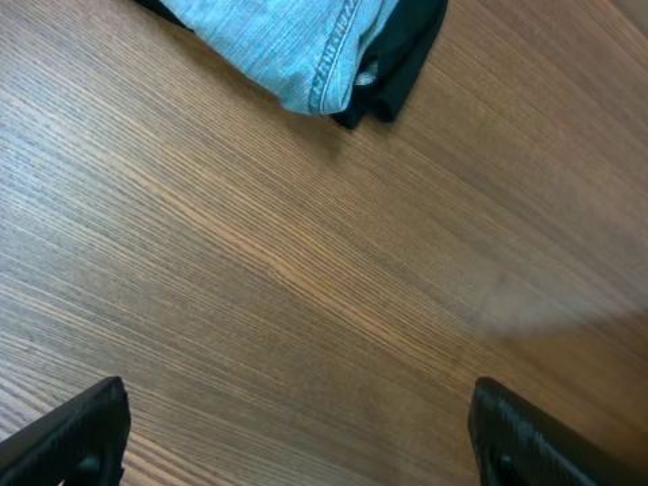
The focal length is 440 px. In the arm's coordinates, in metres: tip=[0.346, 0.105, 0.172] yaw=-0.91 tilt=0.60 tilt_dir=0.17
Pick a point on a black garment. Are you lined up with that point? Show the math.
Black garment: at (400, 47)
Spot straight below the gripper: (209, 316)
Error right in the picture ≈ 0.116 m
Error up in the picture ≈ 0.175 m
Picture right, in the arm's axes = (cos(yaw), sin(yaw)) = (cos(-0.91), sin(-0.91)) = (0.614, -0.790)
Picture up, in the arm's axes = (-sin(yaw), cos(yaw)) = (0.790, 0.614)
Move = error right × picture right + error up × picture up = 0.116 × (0.614, -0.790) + 0.175 × (0.790, 0.614) = (0.209, 0.016) m
Target = tip + move = (0.346, 0.105) + (0.209, 0.016) = (0.555, 0.121) m
Distance to move = √(0.209² + 0.016²) = 0.210 m
Lined up (within 0.02 m)? 0.210 ≥ 0.02, so no
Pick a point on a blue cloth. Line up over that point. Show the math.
Blue cloth: at (294, 42)
Spot straight below the gripper: (209, 316)
Error right in the picture ≈ 0.037 m
Error up in the picture ≈ 0.154 m
Picture right, in the arm's axes = (cos(yaw), sin(yaw)) = (cos(-0.91), sin(-0.91)) = (0.614, -0.790)
Picture up, in the arm's axes = (-sin(yaw), cos(yaw)) = (0.790, 0.614)
Move = error right × picture right + error up × picture up = 0.037 × (0.614, -0.790) + 0.154 × (0.790, 0.614) = (0.144, 0.065) m
Target = tip + move = (0.346, 0.105) + (0.144, 0.065) = (0.490, 0.170) m
Distance to move = √(0.144² + 0.065²) = 0.158 m
Lined up before moving (within 0.02 m)? 0.158 ≥ 0.02, so no
